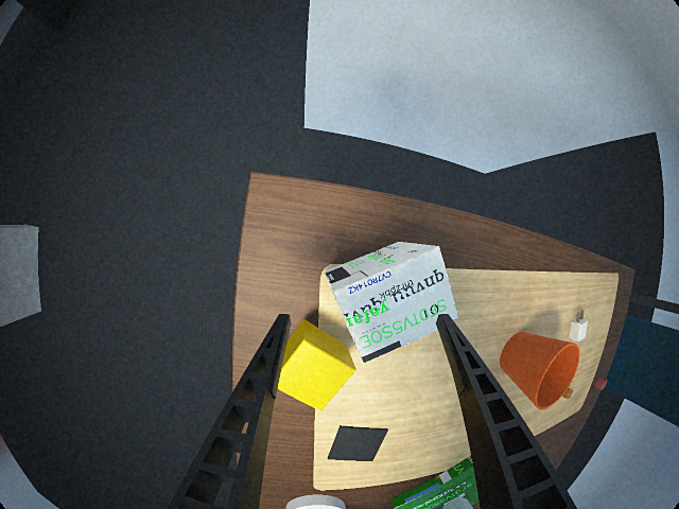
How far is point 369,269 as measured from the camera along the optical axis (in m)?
0.17

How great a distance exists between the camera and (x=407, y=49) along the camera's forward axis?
1.306 ft

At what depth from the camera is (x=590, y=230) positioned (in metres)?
1.20

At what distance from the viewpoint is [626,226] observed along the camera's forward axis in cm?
130.9

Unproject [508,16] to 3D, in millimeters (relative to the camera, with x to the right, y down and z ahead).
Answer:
(269, -379, 227)

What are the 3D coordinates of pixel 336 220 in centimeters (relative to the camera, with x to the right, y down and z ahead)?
(-0.2, -3.1, 23.0)

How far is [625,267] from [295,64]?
1285 millimetres

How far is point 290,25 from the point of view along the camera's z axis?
0.86 metres

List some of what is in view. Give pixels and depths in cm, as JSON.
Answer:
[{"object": "cup", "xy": [535, 361], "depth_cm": 20.7}, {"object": "box", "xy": [392, 296], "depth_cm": 15.9}, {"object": "tile", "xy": [357, 443], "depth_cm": 24.9}, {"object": "cylinder", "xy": [601, 383], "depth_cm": 32.5}, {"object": "charger", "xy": [578, 327], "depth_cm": 27.0}, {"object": "block", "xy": [314, 366], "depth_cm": 18.5}]

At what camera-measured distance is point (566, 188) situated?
1.13 m

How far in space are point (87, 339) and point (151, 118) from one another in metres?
1.13

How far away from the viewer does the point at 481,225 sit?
251 millimetres

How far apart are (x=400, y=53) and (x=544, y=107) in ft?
1.24

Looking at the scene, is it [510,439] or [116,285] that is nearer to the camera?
[510,439]

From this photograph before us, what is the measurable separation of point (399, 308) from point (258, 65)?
1.15 m

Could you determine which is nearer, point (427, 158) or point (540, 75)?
point (540, 75)

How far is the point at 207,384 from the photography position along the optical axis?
0.95 metres

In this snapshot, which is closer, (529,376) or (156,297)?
(529,376)
